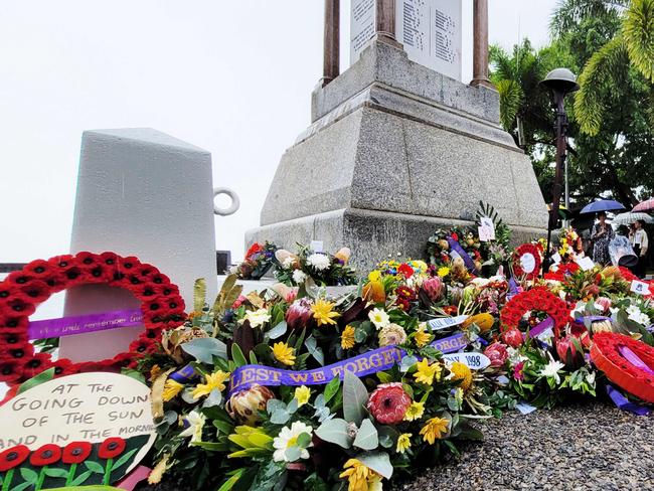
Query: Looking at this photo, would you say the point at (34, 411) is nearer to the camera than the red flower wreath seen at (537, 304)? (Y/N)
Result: Y
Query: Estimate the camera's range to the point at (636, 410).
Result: It's roughly 1.8 meters from the lens.
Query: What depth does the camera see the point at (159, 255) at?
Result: 2.2 meters, roughly.
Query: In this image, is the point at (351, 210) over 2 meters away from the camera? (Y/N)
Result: Y
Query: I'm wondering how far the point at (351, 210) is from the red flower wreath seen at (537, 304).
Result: It's about 1.6 meters.
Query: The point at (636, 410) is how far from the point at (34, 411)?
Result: 2.3 meters
